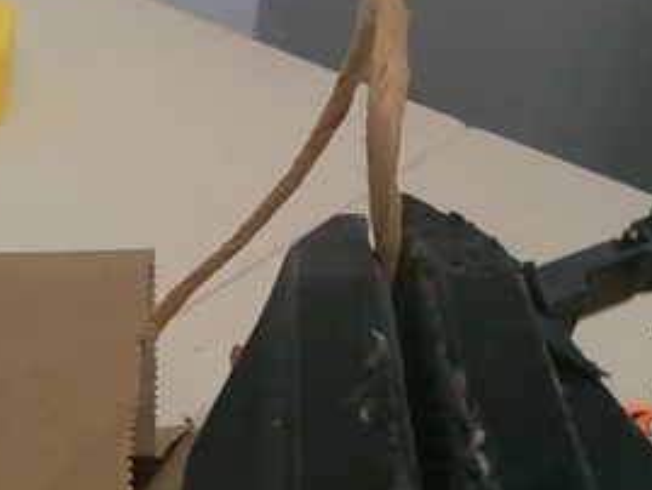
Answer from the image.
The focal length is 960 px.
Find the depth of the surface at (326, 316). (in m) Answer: It's about 0.070 m away.
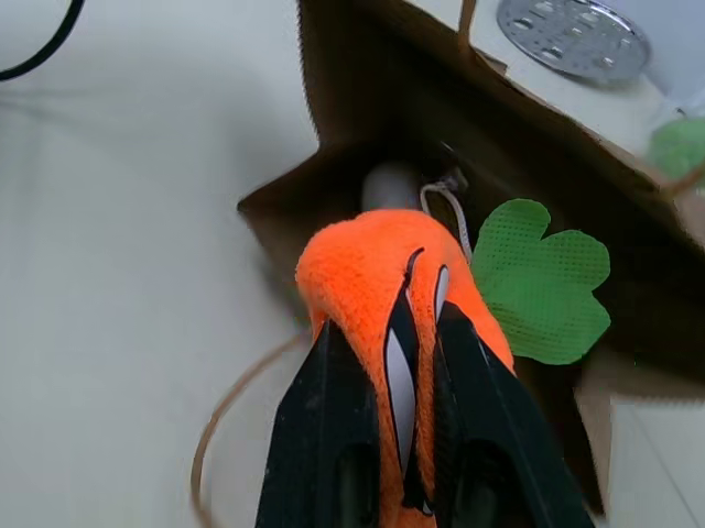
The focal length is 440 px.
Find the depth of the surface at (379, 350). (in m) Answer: It's about 0.069 m away.
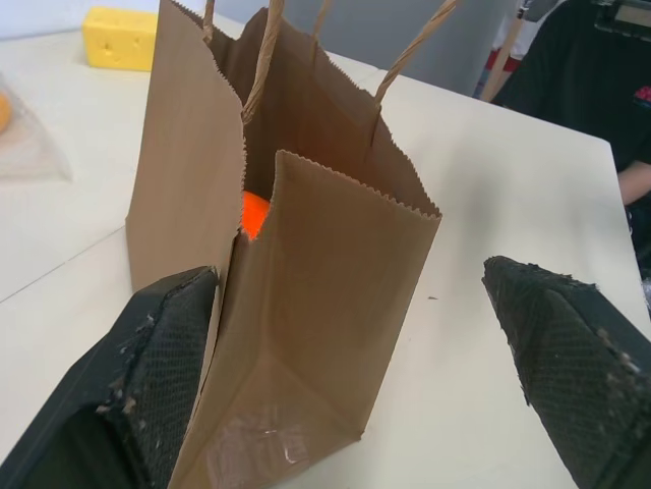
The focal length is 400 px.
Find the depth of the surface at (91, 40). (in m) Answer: It's about 0.471 m away.
